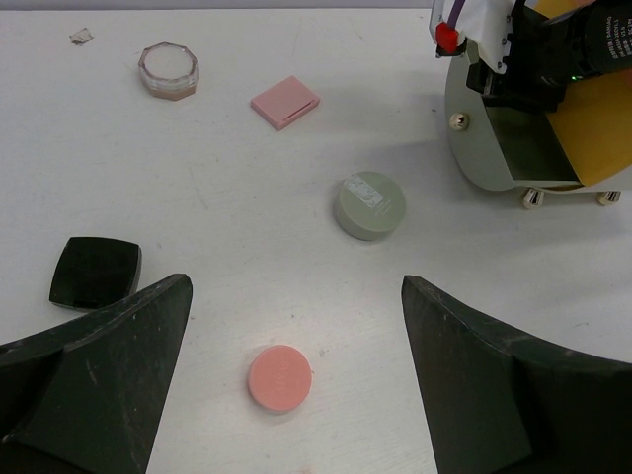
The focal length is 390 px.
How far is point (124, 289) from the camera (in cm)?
34.1
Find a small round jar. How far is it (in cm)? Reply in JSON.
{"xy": [169, 71], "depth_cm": 44.7}
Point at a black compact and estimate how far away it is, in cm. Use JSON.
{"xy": [96, 272], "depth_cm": 34.2}
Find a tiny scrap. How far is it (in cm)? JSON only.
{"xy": [81, 36], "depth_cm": 47.7}
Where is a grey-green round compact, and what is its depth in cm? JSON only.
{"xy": [369, 205], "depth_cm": 41.9}
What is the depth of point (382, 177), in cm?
43.9
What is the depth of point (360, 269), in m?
0.415
